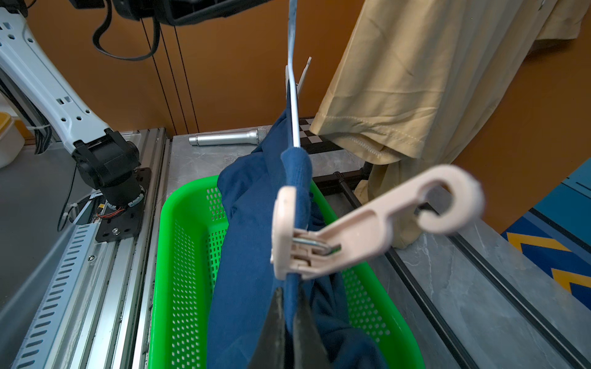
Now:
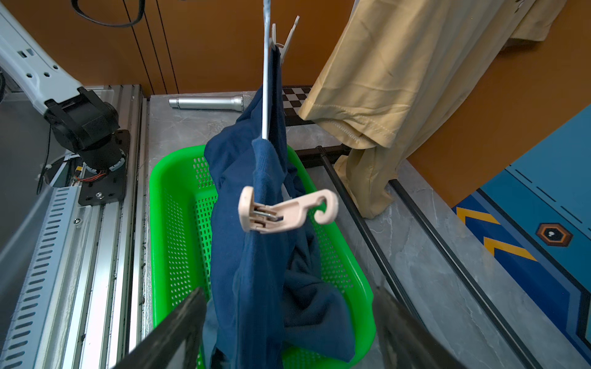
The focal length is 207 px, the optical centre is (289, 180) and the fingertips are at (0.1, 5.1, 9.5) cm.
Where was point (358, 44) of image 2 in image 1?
[369, 44]
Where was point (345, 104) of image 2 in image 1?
[361, 114]
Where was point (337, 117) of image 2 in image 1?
[353, 130]
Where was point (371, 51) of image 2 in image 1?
[385, 52]
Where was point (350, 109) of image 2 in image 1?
[367, 119]
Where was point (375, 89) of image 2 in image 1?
[394, 93]
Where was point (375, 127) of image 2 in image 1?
[399, 136]
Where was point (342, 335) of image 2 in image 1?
out of view
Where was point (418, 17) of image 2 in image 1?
[434, 6]
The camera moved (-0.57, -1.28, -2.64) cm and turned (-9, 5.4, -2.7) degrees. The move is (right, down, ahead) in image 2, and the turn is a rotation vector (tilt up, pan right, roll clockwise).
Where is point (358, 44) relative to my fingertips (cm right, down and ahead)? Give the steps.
In image 1: (369, 44)
Lens distortion: small
Without the rotation = (369, 44) rotated by (9, -5.4, 2.7) degrees = (363, 2)
Disparity in y = 2 − 44 = -42 px
Pixels from centre = 2 − 180 = -178 px
Depth = (focal length × move down − pixels from centre × move ahead) ÷ disparity = (207 × (-1.28) − (-178) × (-2.64)) ÷ (-42) = (-264.96 − 469.92) ÷ (-42) = -734.88 ÷ (-42) = 17.5 cm
Right of the camera ≈ 5.8 cm
Down from the camera ≈ -10.7 cm
Offset = (right, down, depth) − fingertips = (5.8, -10.7, 17.5) − (0.1, 5.1, 9.5) = (5.7, -15.8, 8.0) cm
Would the fingertips close on that exact spot? no
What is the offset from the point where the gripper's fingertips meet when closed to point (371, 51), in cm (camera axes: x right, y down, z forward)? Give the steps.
In image 1: (385, 52)
Lens distortion: small
Without the rotation = (385, 52) rotated by (9, -5.4, 2.7) degrees = (379, 14)
Disparity in y = 14 − 51 = -37 px
Pixels from centre = 14 − 180 = -166 px
Depth = (focal length × move down − pixels from centre × move ahead) ÷ disparity = (207 × (-1.28) − (-166) × (-2.64)) ÷ (-37) = (-264.96 − 438.24) ÷ (-37) = -703.2 ÷ (-37) = 19.0 cm
Right of the camera ≈ 7.6 cm
Down from the camera ≈ -11.1 cm
Offset = (right, down, depth) − fingertips = (7.6, -11.1, 19.0) − (0.1, 5.1, 9.5) = (7.5, -16.2, 9.5) cm
Would the fingertips close on that exact spot? no
